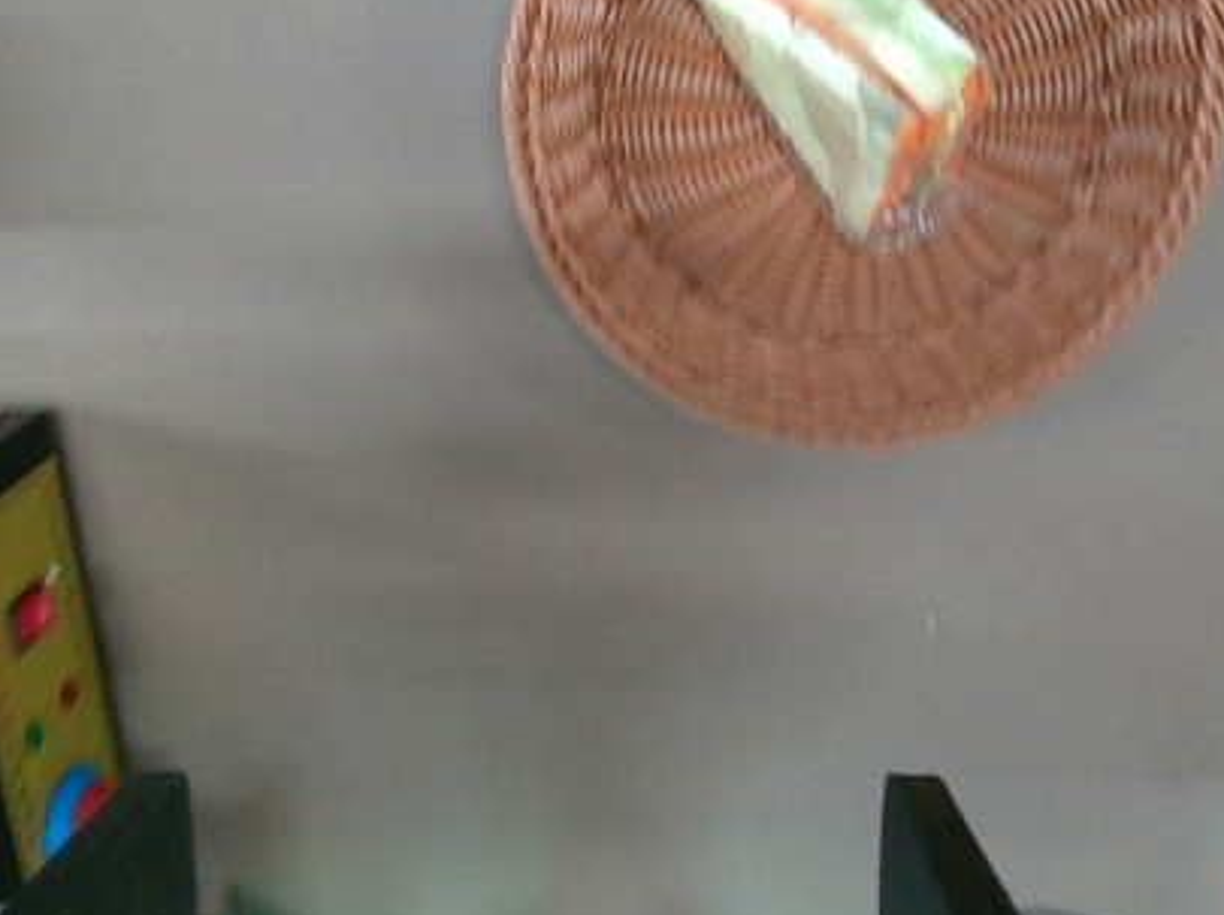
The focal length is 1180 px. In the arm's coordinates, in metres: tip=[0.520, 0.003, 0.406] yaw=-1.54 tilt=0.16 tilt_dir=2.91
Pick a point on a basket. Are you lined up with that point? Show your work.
Basket: pixel (660, 252)
Where the gripper would land: (635, 267)
Error right in the image ≈ 0.010 m
Error up in the image ≈ 0.005 m
Image right, in the arm's axes = (cos(yaw), sin(yaw)) = (cos(-1.54), sin(-1.54)) = (0.031, -1.000)
Image up, in the arm's axes = (-sin(yaw), cos(yaw)) = (1.000, 0.031)
Move = error right × image right + error up × image up = 0.010 × (0.031, -1.000) + 0.005 × (1.000, 0.031) = (0.005, -0.010) m
New position = tip + move = (0.520, 0.003) + (0.005, -0.010) = (0.525, -0.007) m
Distance to move = √(0.005² + (-0.010)²) = 0.011 m
Lined up (within 0.02 m)? 0.011 < 0.02, so yes
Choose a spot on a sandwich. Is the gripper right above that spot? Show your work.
Sandwich: pixel (829, 55)
Where the gripper would land: (635, 267)
Error right in the image ≈ 0.072 m
Error up in the image ≈ 0.092 m
Image right, in the arm's axes = (cos(yaw), sin(yaw)) = (cos(-1.54), sin(-1.54)) = (0.031, -1.000)
Image up, in the arm's axes = (-sin(yaw), cos(yaw)) = (1.000, 0.031)
Move = error right × image right + error up × image up = 0.072 × (0.031, -1.000) + 0.092 × (1.000, 0.031) = (0.094, -0.069) m
New position = tip + move = (0.520, 0.003) + (0.094, -0.069) = (0.614, -0.066) m
Distance to move = √(0.094² + (-0.069)²) = 0.117 m
Lined up (within 0.02 m)? 0.117 ≥ 0.02, so no
